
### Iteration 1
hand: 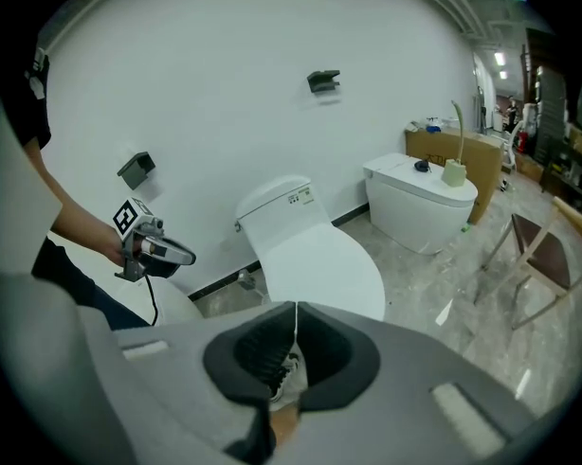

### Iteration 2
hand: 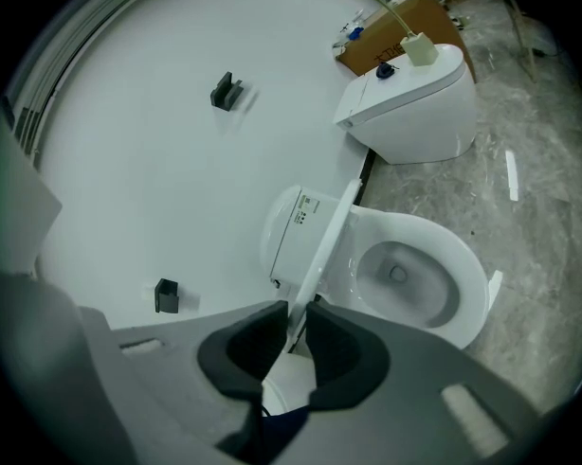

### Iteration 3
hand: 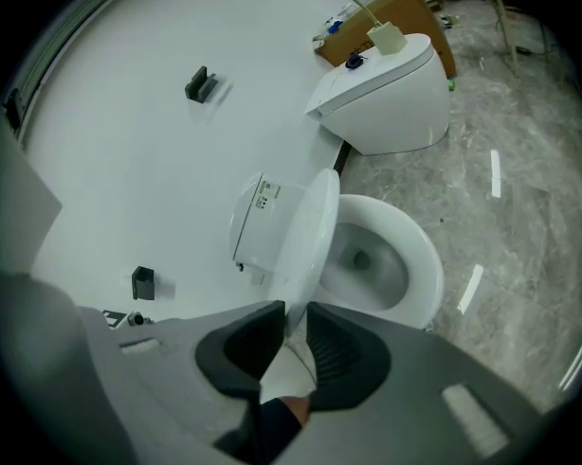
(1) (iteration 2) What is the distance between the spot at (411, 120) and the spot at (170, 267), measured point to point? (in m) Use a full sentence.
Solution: The spot at (411, 120) and the spot at (170, 267) are 1.386 metres apart.
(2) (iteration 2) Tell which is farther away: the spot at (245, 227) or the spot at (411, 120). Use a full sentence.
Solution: Of the spot at (245, 227) and the spot at (411, 120), the one sitting further away is the spot at (245, 227).
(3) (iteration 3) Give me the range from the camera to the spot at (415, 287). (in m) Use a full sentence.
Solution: By my estimate, the spot at (415, 287) is 0.183 metres from the camera.
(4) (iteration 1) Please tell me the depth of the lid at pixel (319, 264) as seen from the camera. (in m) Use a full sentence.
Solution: The lid at pixel (319, 264) appears at a camera distance of 0.475 metres.
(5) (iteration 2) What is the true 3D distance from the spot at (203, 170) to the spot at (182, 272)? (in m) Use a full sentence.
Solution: The distance separating the spot at (203, 170) and the spot at (182, 272) is roughly 0.572 metres.
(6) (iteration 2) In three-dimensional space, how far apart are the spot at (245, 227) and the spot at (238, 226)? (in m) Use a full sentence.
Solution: The actual distance between the spot at (245, 227) and the spot at (238, 226) is close to 0.042 metres.
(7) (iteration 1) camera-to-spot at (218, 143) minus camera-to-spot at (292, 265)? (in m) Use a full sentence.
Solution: Seen from the camera, the spot at (218, 143) lies further off than the spot at (292, 265) by about 0.140 metres.
